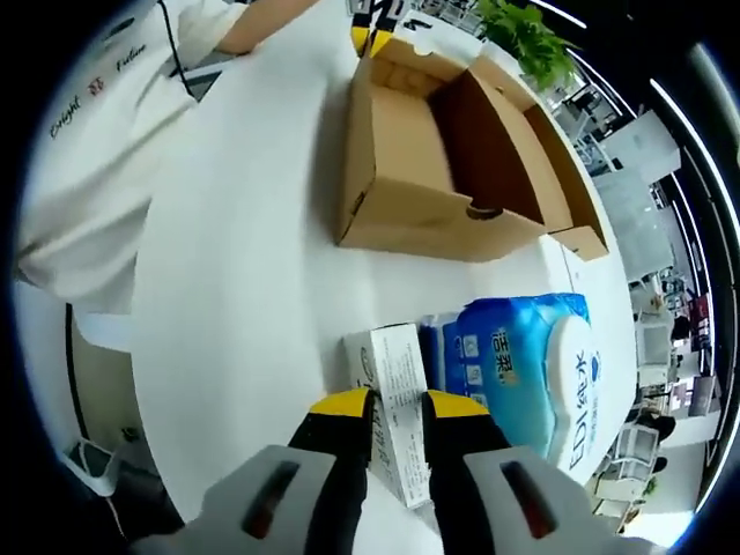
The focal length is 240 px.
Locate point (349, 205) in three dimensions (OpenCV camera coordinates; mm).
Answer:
(-30, -58, 177)

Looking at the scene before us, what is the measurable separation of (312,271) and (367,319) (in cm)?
5.8

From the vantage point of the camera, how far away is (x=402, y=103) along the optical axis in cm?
29.4

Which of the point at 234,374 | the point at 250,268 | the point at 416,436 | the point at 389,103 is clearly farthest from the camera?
the point at 389,103

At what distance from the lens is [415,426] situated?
10.7cm

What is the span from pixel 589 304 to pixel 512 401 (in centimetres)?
39.3

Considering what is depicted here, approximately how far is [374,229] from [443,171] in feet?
0.514

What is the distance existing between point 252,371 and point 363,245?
0.438ft

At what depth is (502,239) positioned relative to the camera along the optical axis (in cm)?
19.5

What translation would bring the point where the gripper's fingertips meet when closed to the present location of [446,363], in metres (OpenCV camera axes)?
(0.028, 0.000, 0.027)

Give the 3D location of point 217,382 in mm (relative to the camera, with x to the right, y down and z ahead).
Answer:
(-126, 73, 135)

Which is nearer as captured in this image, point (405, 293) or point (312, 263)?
point (312, 263)

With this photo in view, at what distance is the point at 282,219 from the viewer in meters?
0.189

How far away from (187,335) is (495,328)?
0.211 m

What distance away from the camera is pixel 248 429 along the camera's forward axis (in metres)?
0.133

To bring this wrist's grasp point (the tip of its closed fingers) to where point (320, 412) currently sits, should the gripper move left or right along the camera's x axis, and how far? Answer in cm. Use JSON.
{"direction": "left", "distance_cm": 3.7}

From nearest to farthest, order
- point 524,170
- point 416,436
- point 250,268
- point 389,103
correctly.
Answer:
point 416,436
point 250,268
point 524,170
point 389,103

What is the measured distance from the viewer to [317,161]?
21.8 cm

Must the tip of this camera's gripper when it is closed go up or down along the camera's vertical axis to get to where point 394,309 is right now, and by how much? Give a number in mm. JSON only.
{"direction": "up", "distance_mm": 33}

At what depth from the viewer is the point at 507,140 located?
0.674ft

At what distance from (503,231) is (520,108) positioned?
0.319 meters

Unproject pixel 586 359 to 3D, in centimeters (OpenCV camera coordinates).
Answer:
(11.6, 4.5, 10.3)

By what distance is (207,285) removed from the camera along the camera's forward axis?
15.2 cm

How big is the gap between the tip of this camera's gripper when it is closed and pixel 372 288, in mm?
92

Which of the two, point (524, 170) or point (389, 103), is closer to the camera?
point (524, 170)

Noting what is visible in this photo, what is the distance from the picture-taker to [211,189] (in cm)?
17.0

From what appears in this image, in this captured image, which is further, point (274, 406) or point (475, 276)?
point (475, 276)
